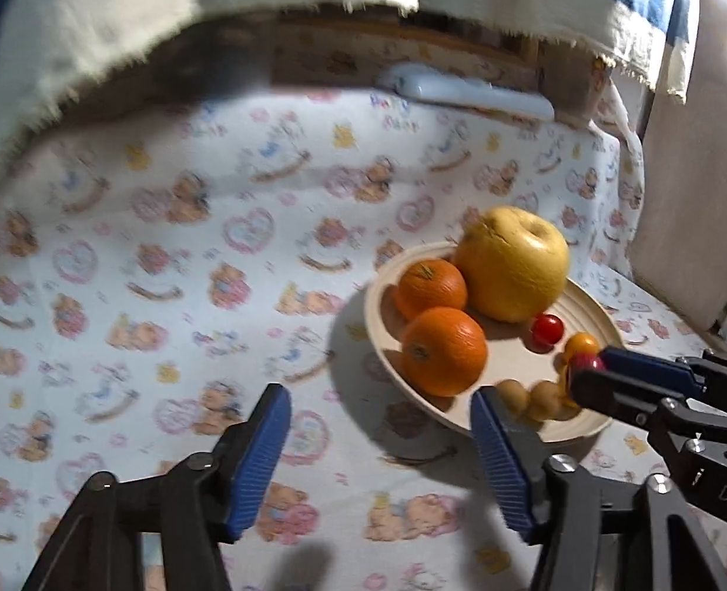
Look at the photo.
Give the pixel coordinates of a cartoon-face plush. Cartoon-face plush not found.
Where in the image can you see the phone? Not in view.
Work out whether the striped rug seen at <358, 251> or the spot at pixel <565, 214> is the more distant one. No striped rug visible.
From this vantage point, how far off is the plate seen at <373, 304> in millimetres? 237 millimetres.
